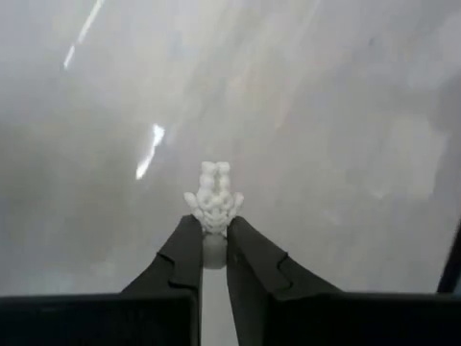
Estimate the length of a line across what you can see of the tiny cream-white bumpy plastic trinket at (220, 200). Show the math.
True span ≈ 1.5 cm
Endpoints: (198, 188), (239, 210)
Span in the image = sqrt((239 - 198)^2 + (210 - 188)^2) = 47 px
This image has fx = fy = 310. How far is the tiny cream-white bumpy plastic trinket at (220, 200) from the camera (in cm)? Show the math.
Distance = focal length * true span / span in the image = 310 * 1.5 / 47 = 9.9 cm
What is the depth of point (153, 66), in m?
0.147
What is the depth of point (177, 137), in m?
0.151
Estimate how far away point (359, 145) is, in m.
0.180
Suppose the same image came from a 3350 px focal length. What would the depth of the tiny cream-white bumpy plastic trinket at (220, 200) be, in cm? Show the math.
Distance = focal length * true span / span in the image = 3350 * 1.5 / 47 = 106.9 cm
